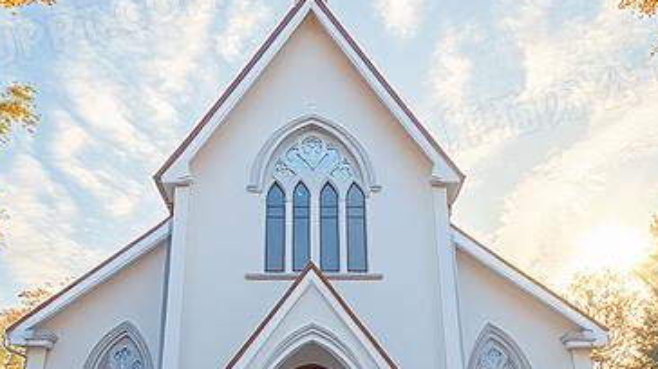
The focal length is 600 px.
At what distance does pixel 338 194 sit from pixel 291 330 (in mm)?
4055

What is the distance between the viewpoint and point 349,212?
15.2 m

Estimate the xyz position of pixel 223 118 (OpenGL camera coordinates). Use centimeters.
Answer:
(-275, 166, -1544)

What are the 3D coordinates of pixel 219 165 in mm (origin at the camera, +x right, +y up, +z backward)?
(-2850, 447, -15420)

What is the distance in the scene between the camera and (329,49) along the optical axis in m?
16.9

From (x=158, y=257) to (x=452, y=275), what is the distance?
24.3 ft

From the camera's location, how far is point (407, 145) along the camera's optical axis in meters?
15.9

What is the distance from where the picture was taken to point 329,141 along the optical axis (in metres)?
16.0

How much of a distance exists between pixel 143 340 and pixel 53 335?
208cm

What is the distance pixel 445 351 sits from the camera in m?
13.4

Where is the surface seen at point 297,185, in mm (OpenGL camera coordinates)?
(-835, -68, -15409)

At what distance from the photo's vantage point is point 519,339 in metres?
14.5

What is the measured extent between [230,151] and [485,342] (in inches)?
316

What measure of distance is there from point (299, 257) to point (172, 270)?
121 inches

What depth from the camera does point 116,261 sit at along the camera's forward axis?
14567mm

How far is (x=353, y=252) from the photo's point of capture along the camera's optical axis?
14.9 metres

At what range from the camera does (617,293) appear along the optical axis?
3176 cm
